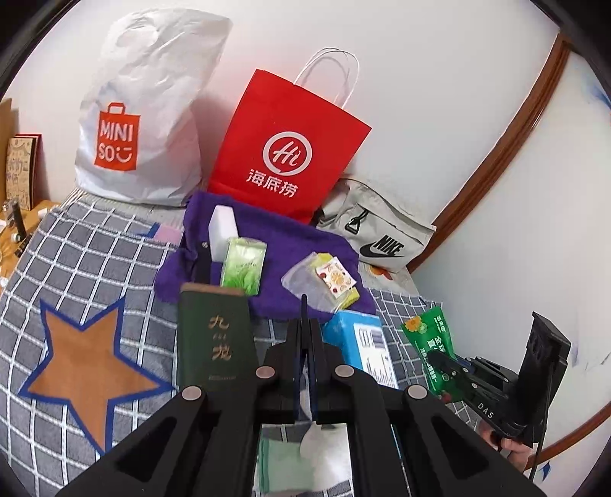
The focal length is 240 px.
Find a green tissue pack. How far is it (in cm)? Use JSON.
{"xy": [243, 266], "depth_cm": 30.7}
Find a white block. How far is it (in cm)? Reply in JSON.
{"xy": [221, 228], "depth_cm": 32.1}
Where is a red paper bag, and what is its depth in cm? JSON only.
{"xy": [289, 143], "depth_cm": 36.0}
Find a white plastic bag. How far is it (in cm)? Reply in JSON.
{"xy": [138, 147], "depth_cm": 23.3}
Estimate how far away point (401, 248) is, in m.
0.565
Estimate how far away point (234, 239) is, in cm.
30.1
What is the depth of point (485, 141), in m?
0.499
